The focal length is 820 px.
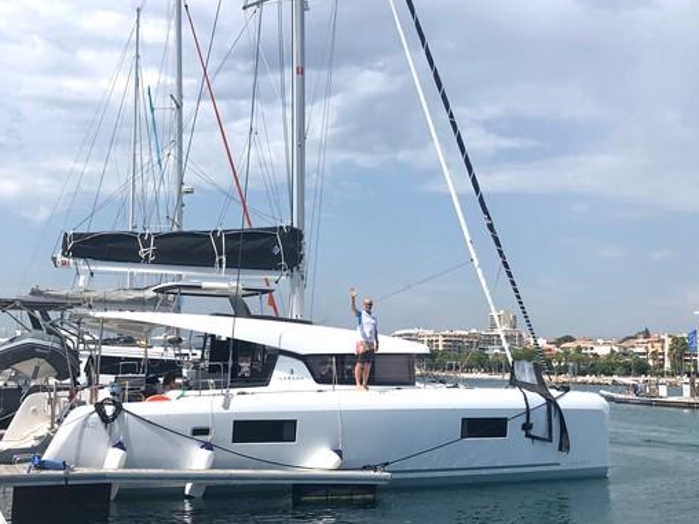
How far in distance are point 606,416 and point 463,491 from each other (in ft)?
14.3

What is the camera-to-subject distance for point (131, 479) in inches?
545

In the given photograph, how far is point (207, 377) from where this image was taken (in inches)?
655

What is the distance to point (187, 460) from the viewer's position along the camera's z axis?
582 inches

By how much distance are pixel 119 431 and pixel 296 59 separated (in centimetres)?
944

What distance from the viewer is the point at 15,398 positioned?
22815 millimetres

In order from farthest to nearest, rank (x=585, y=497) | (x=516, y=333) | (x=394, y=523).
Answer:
1. (x=516, y=333)
2. (x=585, y=497)
3. (x=394, y=523)

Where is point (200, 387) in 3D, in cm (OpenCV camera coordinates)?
(-297, 250, 1622)

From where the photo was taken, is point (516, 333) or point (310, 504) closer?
point (310, 504)

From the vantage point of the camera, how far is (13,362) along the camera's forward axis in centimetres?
1845

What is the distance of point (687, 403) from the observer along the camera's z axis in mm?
65184

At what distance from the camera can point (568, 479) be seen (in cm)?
1804

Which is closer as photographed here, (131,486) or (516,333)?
(131,486)

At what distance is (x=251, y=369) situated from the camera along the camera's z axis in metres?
16.8

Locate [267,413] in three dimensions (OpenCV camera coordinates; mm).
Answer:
(-1542, 2857, 15349)

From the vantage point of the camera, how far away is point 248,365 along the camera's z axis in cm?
1684

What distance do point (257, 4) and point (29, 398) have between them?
10.7 m

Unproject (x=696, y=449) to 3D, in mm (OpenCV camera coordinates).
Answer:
(12521, 6760, 29349)

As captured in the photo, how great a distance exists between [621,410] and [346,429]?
48860 mm

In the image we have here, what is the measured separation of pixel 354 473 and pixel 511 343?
776cm

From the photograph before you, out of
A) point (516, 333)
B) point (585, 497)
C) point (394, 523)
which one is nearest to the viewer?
point (394, 523)

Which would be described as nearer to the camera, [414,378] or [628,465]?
[414,378]

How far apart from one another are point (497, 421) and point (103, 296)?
9158mm
